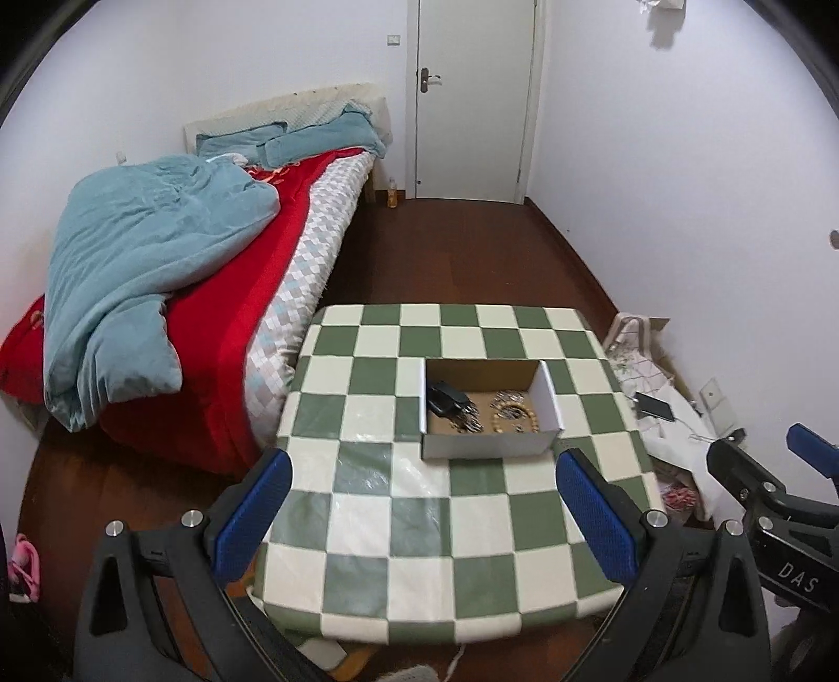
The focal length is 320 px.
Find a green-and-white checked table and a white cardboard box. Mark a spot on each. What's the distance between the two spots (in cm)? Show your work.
Green-and-white checked table: pixel (420, 530), depth ≈ 35.2 cm
White cardboard box: pixel (488, 449), depth ≈ 40.3 cm
Gap across the image ≈ 12.7 cm
Depth gap = 40.3 − 35.2 = 5.1 cm
Straight-line distance = √(gap across the image² + depth gap²) = √(12.7² + 5.1²) = 13.7 cm
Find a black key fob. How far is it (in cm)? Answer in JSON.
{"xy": [446, 402], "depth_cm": 44.0}
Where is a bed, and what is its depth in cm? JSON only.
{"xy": [173, 294], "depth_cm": 56.1}
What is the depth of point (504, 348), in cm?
57.0
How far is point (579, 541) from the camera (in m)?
0.332
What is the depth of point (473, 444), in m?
0.390
